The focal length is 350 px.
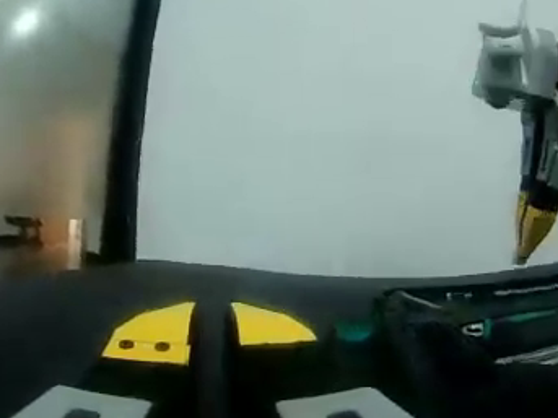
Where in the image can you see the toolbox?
[557, 316]

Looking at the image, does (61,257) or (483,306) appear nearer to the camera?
(483,306)

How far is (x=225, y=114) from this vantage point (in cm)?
69.0

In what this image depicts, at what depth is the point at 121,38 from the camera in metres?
0.657

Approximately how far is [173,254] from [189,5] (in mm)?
591

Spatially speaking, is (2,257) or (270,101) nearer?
(2,257)

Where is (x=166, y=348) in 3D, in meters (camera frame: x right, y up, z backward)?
(-0.028, -0.038, -0.083)

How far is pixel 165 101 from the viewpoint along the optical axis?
716 mm

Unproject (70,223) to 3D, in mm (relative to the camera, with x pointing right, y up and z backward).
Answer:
(-392, -40, -572)

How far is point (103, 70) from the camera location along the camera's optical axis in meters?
0.614

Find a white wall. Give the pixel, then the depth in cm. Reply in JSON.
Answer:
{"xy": [345, 56], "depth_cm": 64.1}

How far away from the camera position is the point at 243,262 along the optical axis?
26.99 inches

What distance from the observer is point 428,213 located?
617mm

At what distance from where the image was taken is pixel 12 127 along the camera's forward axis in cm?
40.9

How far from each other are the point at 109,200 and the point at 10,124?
1.003 ft

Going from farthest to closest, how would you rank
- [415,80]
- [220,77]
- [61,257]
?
[220,77] → [415,80] → [61,257]

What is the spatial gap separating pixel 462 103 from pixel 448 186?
16.7cm

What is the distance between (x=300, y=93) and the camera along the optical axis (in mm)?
660
